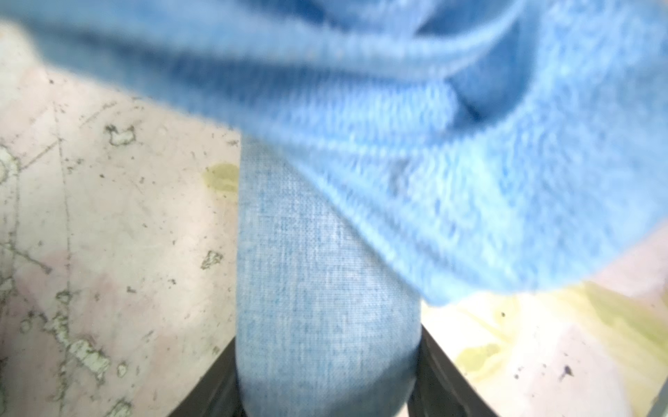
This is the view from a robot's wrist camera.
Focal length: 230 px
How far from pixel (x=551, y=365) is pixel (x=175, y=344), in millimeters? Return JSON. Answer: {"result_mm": 171}
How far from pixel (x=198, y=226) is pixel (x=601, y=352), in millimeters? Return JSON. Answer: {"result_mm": 198}
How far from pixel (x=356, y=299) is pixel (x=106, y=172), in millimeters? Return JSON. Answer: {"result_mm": 115}
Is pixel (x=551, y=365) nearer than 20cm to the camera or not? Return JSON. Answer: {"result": true}
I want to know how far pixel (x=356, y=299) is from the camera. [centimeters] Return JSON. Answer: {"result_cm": 7.2}
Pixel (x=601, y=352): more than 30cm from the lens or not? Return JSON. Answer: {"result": false}
